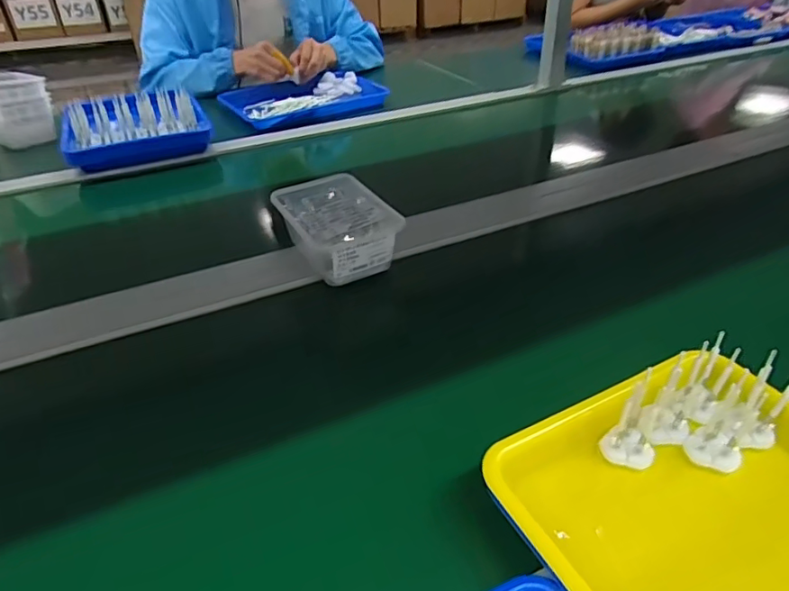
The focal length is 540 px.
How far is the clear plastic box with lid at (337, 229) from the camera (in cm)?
67.3
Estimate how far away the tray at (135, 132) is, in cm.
99.6
